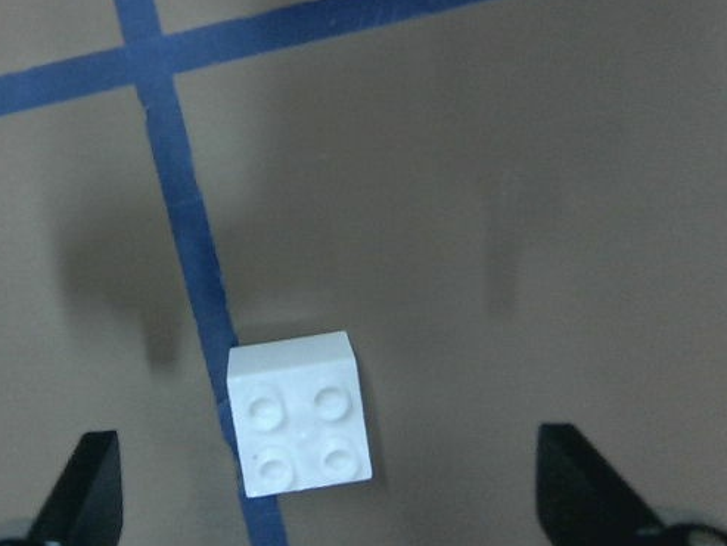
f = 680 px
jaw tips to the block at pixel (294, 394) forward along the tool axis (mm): 9
